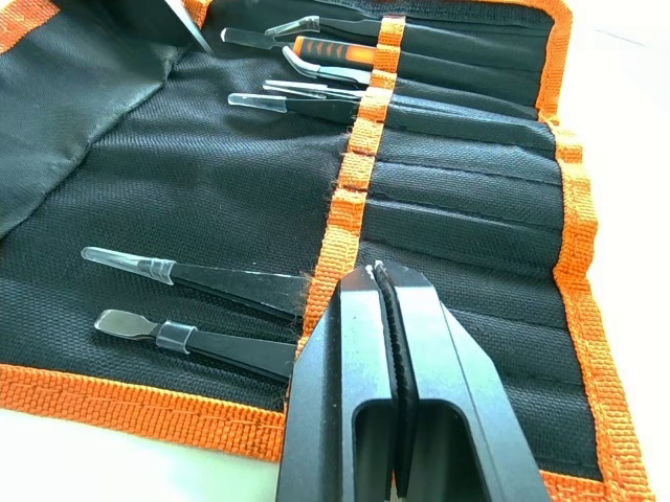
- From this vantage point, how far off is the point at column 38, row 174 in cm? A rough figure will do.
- 12 cm
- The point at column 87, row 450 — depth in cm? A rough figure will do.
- 8 cm
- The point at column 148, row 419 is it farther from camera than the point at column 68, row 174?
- no
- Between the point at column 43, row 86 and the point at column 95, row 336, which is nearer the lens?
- the point at column 95, row 336
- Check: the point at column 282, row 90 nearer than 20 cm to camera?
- yes
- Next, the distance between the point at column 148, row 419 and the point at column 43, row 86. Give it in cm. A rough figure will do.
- 12 cm
